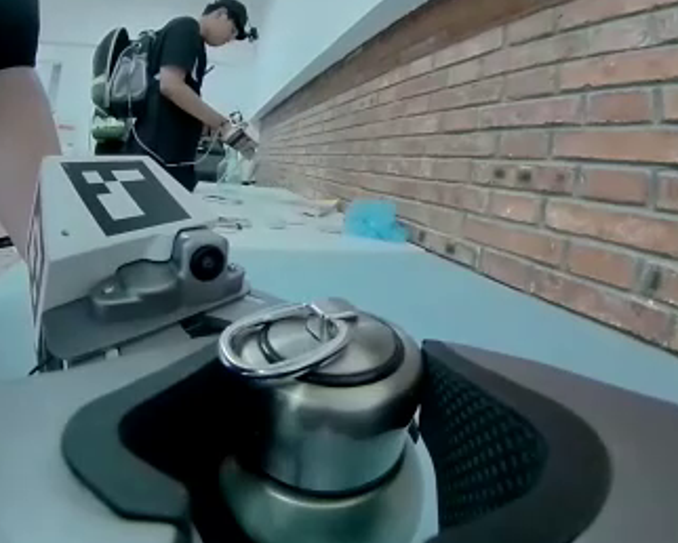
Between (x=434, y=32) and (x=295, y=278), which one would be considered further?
(x=434, y=32)

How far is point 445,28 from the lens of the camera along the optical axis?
60.9 centimetres

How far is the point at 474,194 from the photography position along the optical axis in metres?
0.603

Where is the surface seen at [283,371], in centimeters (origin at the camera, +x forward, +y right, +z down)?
(7.7, -1.3, 2.4)

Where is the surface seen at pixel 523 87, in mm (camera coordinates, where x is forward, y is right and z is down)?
(457, 337, -316)

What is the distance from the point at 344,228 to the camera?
0.854 meters

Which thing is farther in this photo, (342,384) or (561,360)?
(561,360)

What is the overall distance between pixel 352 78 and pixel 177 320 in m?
1.247

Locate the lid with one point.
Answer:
(321, 403)

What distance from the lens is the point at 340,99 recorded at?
1.227 meters

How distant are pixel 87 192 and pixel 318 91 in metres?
1.634

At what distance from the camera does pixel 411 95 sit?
76.9cm

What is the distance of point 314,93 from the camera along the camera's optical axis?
154.3cm

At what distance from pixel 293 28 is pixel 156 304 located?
2011 mm

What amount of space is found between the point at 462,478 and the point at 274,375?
2.23 inches

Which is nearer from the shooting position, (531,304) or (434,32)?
(531,304)

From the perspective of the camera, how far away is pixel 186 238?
13.8 cm

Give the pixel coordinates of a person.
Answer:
(180, 87)

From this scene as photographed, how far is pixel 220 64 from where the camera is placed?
3124 mm
